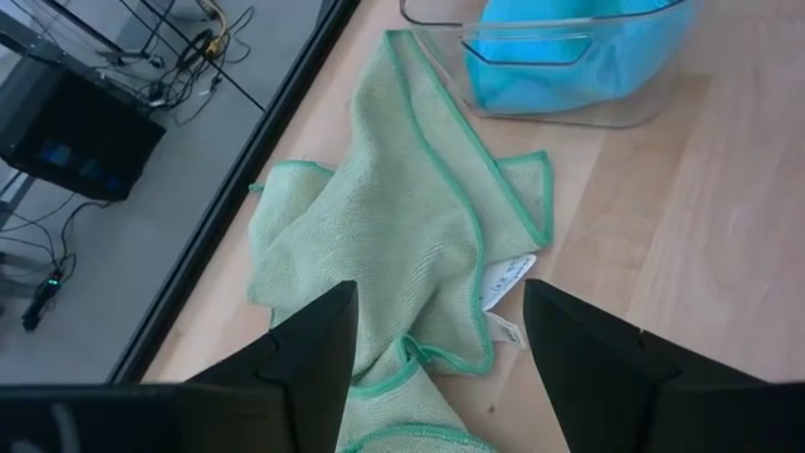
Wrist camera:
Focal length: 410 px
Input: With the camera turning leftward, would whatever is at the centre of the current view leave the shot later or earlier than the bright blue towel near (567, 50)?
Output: Later
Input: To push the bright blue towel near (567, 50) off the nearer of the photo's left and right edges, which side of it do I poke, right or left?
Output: Left
